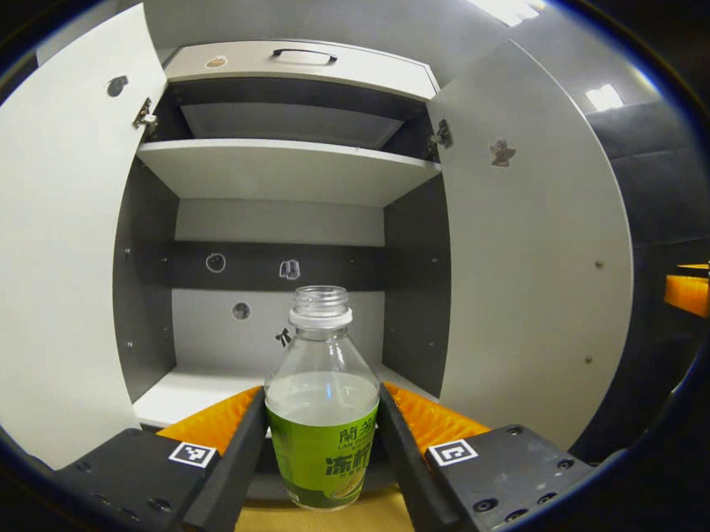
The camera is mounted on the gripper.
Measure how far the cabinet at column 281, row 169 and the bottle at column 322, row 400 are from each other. Approx. 42.1 cm
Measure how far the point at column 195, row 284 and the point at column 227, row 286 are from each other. Approx. 7.4 cm
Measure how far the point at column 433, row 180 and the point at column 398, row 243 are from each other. Approx. 18.1 cm
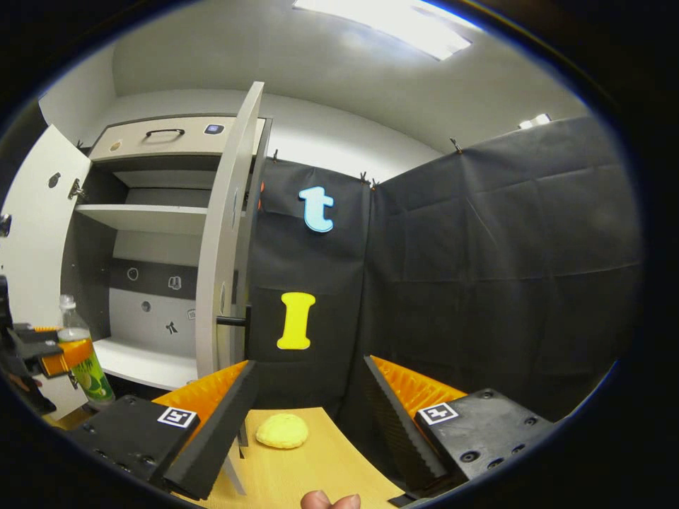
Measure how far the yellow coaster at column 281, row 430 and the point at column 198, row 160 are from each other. Approx. 90.7 cm
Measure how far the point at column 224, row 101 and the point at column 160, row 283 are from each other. Approx. 163.8 cm
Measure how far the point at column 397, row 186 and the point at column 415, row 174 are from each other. Approx. 15.0 cm
